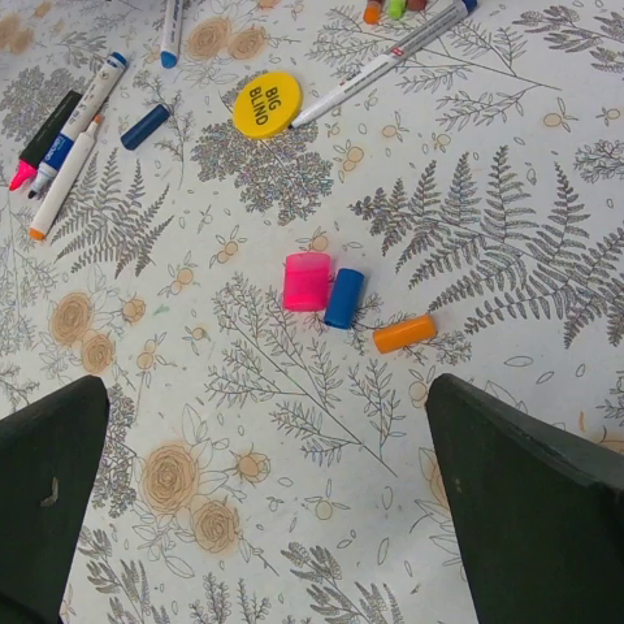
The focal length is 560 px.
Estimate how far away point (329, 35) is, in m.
0.379
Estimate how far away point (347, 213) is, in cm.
33.2
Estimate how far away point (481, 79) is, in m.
0.320
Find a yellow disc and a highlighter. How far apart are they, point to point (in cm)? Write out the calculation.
Yellow disc: pixel (267, 104), depth ≈ 37.7 cm
Highlighter: pixel (43, 139), depth ≈ 46.2 cm
Offset in the image plane ≈ 18.5 cm
Depth offset = 46.2 − 37.7 = 8.5 cm
Straight-line distance = √(offset in the image plane² + depth offset²) = √(18.5² + 8.5²) = 20.4 cm
